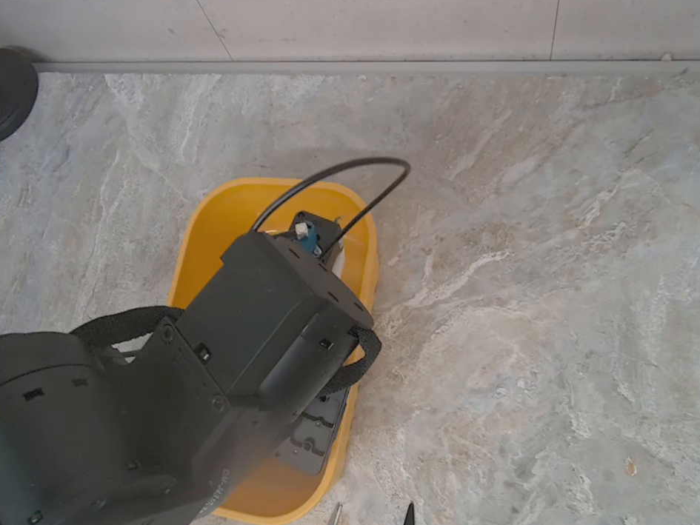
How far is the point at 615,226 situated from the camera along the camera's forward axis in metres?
0.40

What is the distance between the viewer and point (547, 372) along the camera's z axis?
1.239 feet

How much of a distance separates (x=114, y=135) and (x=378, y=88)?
1.014ft

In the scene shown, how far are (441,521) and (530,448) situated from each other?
0.283 ft

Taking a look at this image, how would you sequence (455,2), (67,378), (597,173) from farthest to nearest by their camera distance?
(455,2)
(597,173)
(67,378)

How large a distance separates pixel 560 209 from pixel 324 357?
29.8 cm

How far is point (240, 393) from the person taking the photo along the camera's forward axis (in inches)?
7.25

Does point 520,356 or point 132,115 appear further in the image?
point 132,115

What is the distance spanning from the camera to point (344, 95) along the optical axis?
0.53 m

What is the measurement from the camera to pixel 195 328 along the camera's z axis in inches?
7.79

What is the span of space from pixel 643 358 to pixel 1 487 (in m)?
0.39

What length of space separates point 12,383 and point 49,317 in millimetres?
439

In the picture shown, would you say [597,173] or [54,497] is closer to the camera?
[54,497]

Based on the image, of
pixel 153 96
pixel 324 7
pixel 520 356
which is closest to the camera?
pixel 520 356

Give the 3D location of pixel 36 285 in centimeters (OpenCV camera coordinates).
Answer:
(-34.1, 2.8, 56.6)

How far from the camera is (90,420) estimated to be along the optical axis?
0.16 m

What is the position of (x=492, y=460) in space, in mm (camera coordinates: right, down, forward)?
(111, 145, 366)

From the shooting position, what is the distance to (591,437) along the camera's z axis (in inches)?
13.86

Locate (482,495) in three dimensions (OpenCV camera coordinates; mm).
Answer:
(103, 169, 359)

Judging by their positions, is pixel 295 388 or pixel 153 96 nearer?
pixel 295 388

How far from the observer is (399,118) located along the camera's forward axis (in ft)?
1.64

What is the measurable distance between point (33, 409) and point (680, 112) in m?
0.48

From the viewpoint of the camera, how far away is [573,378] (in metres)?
0.37
